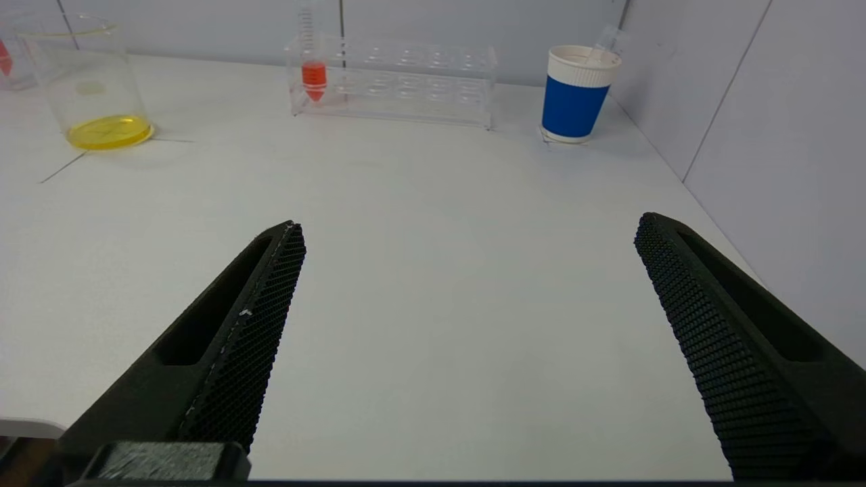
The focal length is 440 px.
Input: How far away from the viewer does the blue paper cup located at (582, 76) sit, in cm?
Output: 45.6 centimeters
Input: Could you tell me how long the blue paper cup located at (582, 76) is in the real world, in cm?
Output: 11.0 centimeters
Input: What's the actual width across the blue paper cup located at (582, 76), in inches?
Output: 2.5 inches
